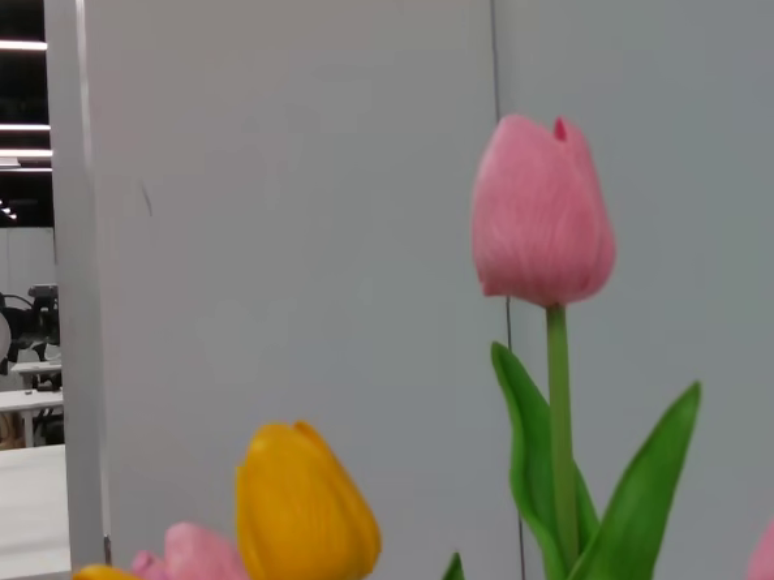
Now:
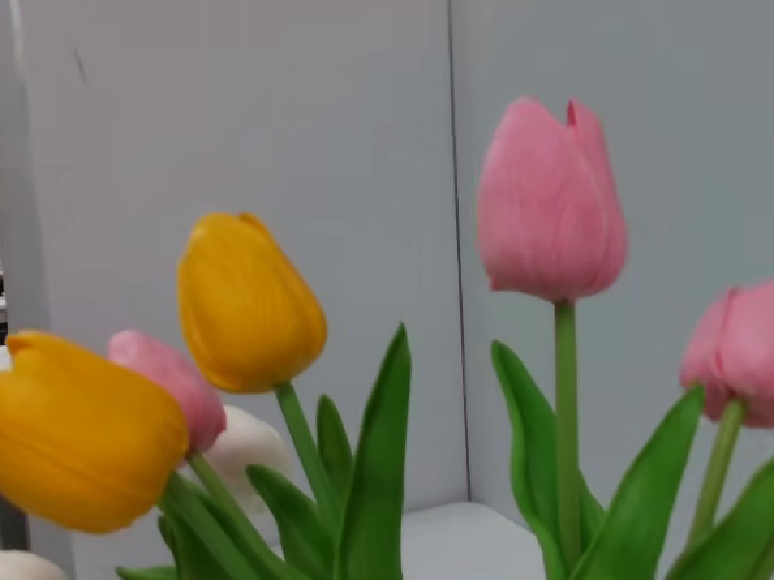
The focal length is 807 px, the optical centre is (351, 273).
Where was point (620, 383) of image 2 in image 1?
[686, 524]
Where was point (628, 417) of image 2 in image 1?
[695, 560]
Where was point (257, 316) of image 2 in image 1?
[311, 537]
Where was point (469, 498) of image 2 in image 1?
out of view
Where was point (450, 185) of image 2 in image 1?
[502, 308]
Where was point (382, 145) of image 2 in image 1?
[434, 269]
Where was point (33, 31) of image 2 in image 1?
[103, 170]
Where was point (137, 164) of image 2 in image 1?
[196, 293]
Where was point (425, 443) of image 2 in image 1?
[480, 575]
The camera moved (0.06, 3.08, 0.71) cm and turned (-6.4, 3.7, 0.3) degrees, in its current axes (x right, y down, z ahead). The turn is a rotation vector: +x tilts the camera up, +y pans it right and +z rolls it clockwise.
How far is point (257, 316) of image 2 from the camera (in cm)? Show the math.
Match in image 1: (311, 537)
Lens distortion: small
With the camera's turn undone = (311, 537) rotated by (6.4, -3.7, -0.3) degrees = (262, 442)
Parallax in y = 442 - 316 = 126 px
Pixels from centre = 442 - 273 = 169 px
Depth = (focal length · move down - pixels from centre · move ahead) / parallax = (807 · 3.08 - 169 · 0.71) / 126 = (2485.56 - 119.99) / 126 = 2365.57 / 126 = 18.8 cm
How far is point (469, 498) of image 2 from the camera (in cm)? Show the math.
Match in image 1: out of view, so can't triangulate
Estimated depth ≈ 85.7 cm
